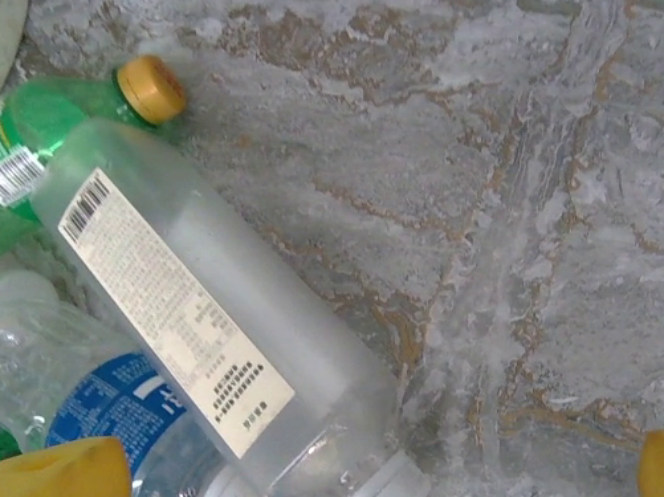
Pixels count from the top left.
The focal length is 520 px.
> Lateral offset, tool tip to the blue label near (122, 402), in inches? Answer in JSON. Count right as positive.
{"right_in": -4}
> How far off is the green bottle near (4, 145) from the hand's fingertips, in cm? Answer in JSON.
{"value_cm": 23}
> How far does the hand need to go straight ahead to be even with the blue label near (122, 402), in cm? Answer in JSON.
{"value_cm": 9}
